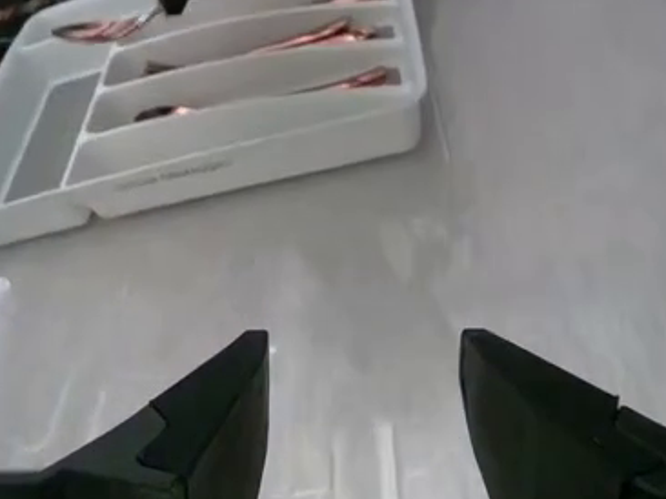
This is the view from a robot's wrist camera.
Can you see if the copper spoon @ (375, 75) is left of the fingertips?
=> No
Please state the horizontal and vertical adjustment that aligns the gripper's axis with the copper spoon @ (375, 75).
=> Right: 31 mm / up: 35 mm
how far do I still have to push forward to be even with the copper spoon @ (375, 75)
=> 362 mm
